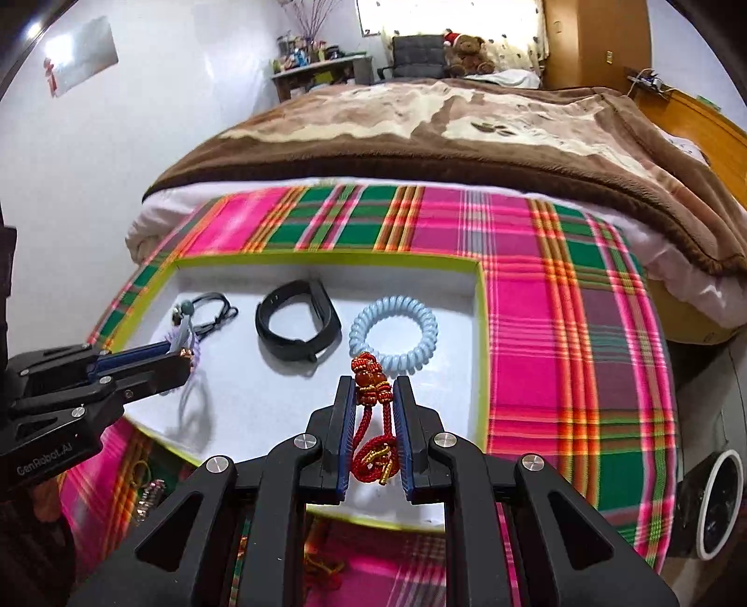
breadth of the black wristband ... 50mm
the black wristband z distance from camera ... 166mm
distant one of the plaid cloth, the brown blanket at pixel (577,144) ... The brown blanket
